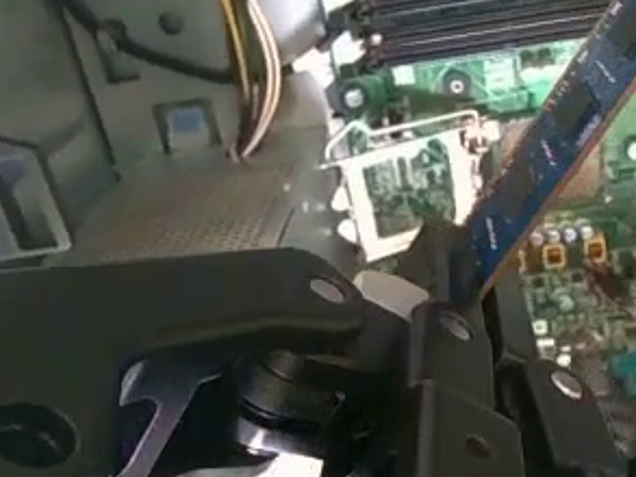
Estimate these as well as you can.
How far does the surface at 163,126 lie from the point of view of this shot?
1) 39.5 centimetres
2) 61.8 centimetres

1

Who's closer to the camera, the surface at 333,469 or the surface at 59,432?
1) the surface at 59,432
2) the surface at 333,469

1

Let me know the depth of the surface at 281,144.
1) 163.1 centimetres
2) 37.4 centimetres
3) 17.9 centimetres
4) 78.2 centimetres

2

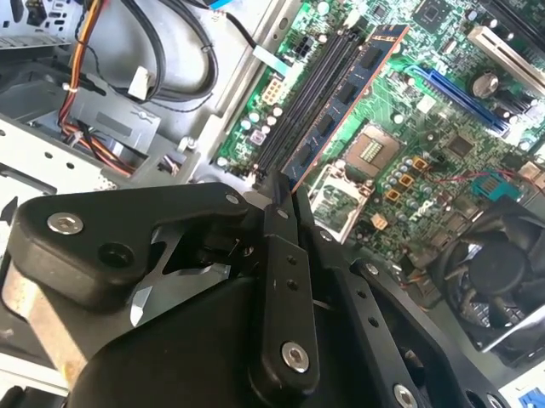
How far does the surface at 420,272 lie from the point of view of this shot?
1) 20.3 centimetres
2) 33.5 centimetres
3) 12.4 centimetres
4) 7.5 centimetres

2

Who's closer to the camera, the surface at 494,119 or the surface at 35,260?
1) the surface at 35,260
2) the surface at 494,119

1

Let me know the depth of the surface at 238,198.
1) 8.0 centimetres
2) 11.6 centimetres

2

